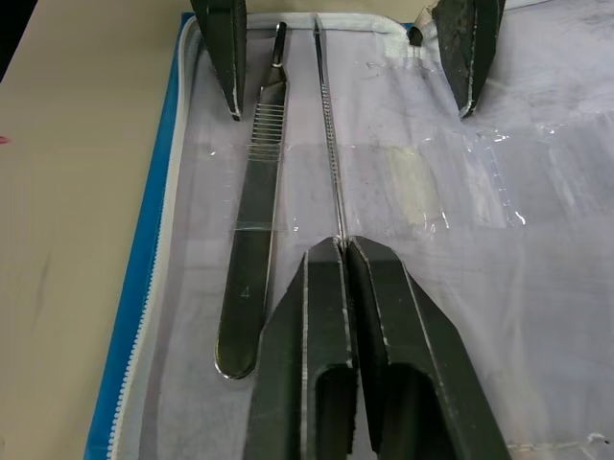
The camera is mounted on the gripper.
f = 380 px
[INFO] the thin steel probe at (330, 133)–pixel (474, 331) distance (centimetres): 7
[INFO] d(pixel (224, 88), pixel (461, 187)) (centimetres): 8
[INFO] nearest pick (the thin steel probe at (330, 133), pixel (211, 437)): pixel (211, 437)
